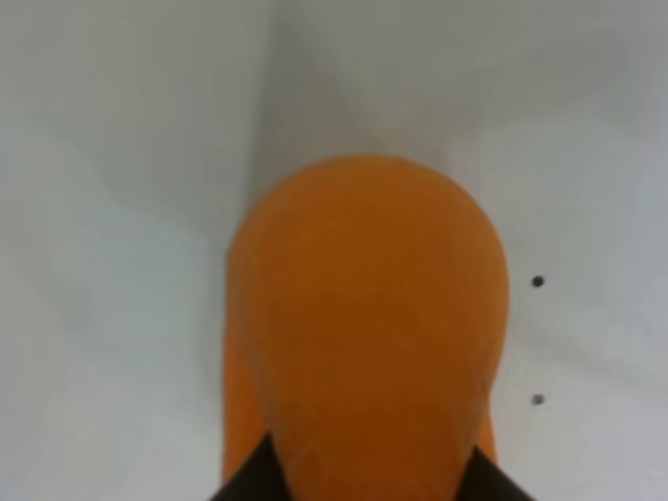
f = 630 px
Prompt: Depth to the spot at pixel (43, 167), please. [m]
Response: I'd say 0.151 meters.

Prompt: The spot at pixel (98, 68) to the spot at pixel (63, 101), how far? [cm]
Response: Somewhere around 1.2 centimeters.

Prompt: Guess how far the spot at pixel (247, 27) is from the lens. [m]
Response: 0.139 meters, roughly.

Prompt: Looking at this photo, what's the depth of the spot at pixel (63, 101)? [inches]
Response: It's 5.8 inches away.

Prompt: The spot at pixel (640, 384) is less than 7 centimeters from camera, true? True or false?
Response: False

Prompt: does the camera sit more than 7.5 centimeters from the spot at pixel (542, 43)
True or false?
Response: True

